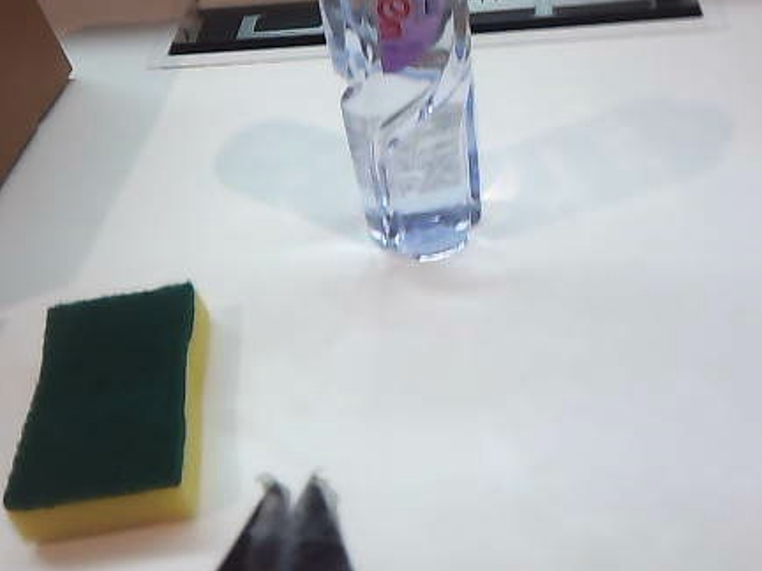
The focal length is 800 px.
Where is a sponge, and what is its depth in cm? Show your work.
Pixel: (108, 452)
Edges: (98, 531), (113, 297)
Apparent size = √((113 − 98)² + (531 − 297)²) = 234 px
Real size ≈ 10.2 cm
Distance = focal length × real size ÷ apparent size = 800 × 10.2 ÷ 234 = 34.9 cm
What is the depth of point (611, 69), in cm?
50.5
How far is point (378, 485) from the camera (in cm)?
32.5
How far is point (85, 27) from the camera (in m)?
0.631
